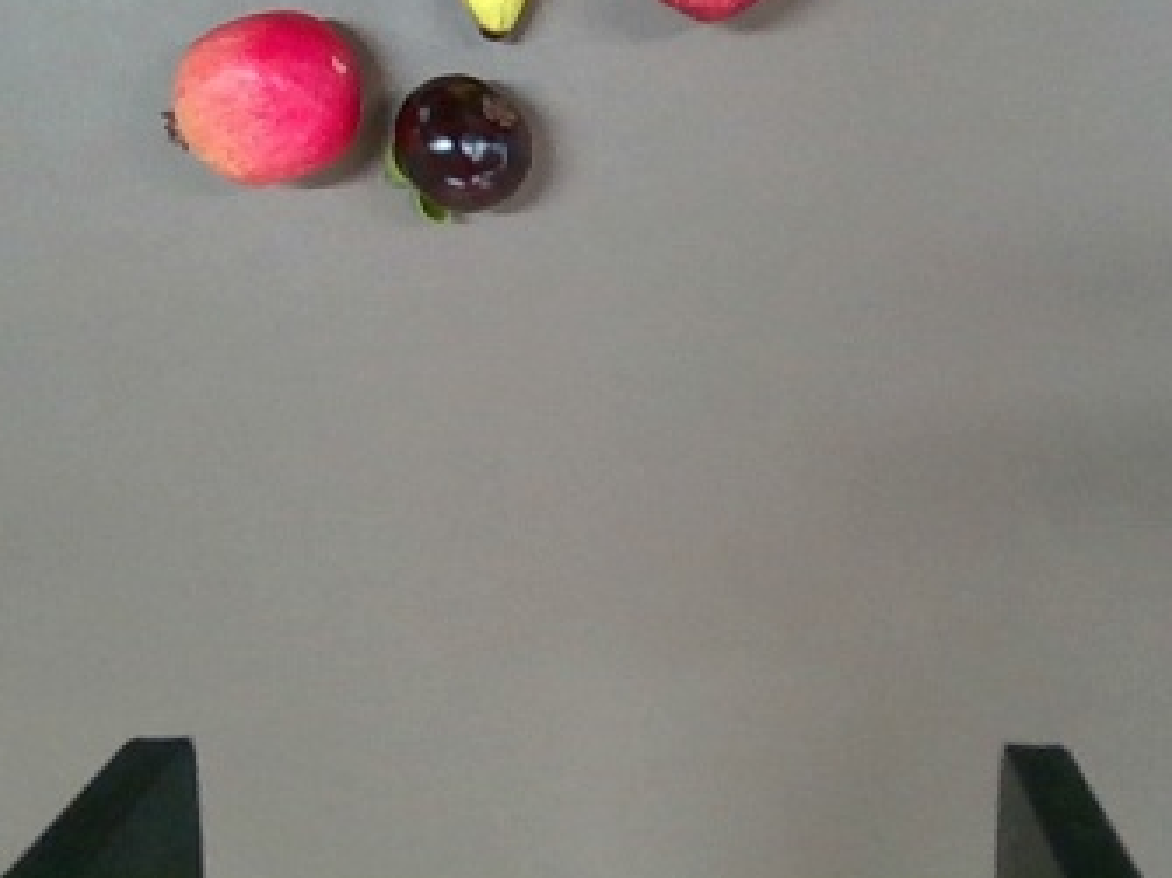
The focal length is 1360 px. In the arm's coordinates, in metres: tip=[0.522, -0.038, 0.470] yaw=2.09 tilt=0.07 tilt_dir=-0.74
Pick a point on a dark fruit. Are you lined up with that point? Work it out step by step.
Dark fruit: at (456, 131)
Going straight down, the gripper lands at: (726, 324)
Offset right in the picture: about -0.113 m
Offset up in the picture: about 0.091 m
Picture right, in the arm's axes = (cos(yaw), sin(yaw)) = (cos(2.09), sin(2.09)) = (-0.496, 0.868)
Picture up, in the arm's axes = (-sin(yaw), cos(yaw)) = (-0.868, -0.496)
Move = offset right * picture right + offset up * picture up = -0.113 * (-0.496, 0.868) + 0.091 * (-0.868, -0.496) = (-0.023, -0.143) m
New position = tip + move = (0.522, -0.038) + (-0.023, -0.143) = (0.499, -0.181) m
Distance to move = sqrt((-0.023)^2 + (-0.143)^2) = 0.145 m
Lined up (within 0.02 m)? 0.145 >= 0.02, so no
